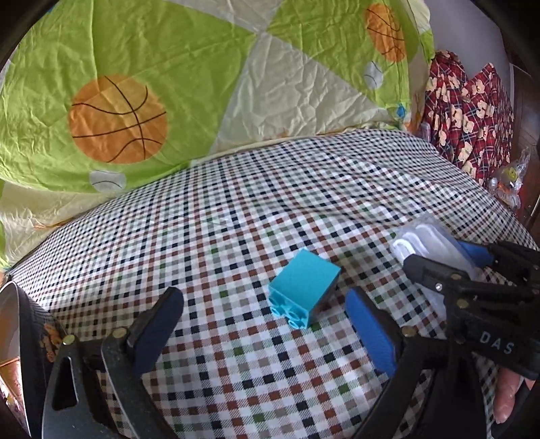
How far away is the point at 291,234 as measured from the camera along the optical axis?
7.53 inches

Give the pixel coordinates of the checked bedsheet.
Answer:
[236,203]

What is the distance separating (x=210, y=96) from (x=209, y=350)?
31.0 cm

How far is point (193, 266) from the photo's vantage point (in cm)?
17.9

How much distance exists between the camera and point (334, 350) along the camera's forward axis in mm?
113

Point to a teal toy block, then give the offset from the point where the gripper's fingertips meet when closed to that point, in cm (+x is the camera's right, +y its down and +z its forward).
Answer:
(304, 287), offset (2.4, -0.1, -1.2)

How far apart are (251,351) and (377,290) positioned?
104 mm

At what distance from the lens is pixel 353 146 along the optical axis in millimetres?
317

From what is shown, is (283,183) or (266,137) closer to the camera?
(283,183)

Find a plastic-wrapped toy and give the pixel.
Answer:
(510, 179)

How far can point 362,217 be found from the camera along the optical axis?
0.199 m

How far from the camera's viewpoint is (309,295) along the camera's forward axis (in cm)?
11.4

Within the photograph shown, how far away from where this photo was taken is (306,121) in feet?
1.090

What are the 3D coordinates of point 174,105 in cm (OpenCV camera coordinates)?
(-12.8, -18.0, 23.6)

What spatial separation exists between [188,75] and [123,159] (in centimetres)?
16.0

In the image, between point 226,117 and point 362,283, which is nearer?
point 362,283

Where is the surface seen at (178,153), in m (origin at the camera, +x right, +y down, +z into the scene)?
(-0.137, -0.124, 0.294)

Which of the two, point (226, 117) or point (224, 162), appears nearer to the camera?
point (226, 117)

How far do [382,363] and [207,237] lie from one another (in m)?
0.183

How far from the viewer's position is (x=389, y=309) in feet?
0.414
